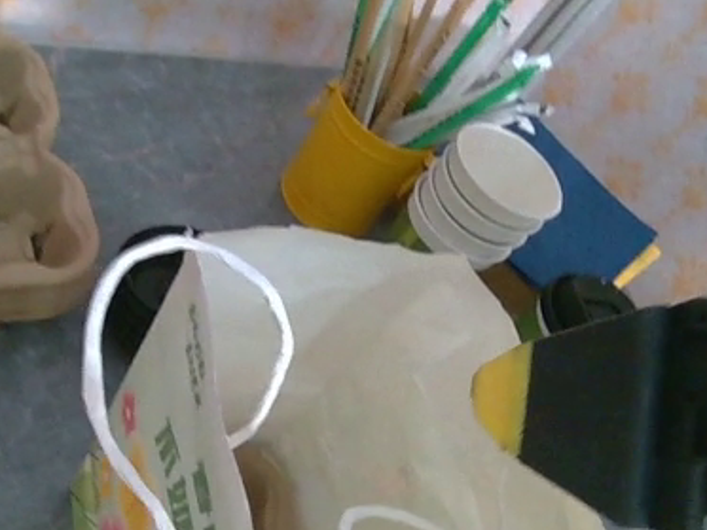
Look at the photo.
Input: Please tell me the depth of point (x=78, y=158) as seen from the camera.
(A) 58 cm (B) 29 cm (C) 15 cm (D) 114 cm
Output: (A)
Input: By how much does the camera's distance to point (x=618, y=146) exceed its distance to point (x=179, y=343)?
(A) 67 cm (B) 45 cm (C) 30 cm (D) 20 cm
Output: (A)
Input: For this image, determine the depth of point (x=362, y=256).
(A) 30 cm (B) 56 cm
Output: (A)
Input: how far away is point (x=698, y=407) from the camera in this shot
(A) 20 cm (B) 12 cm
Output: (A)
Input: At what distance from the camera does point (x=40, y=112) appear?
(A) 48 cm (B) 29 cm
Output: (A)
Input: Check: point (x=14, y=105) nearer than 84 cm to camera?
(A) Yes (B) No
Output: (A)
